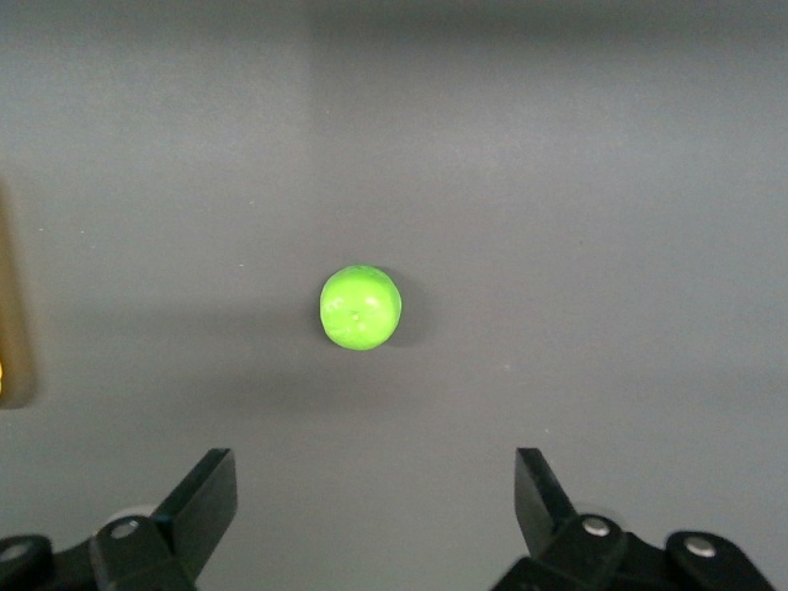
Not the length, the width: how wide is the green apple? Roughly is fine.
74mm.
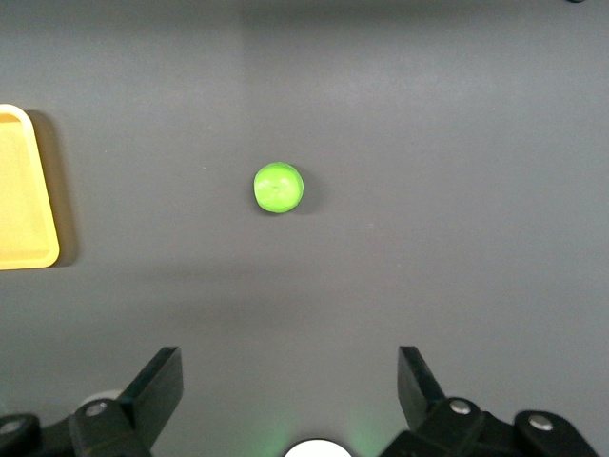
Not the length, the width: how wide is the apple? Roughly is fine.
76mm.
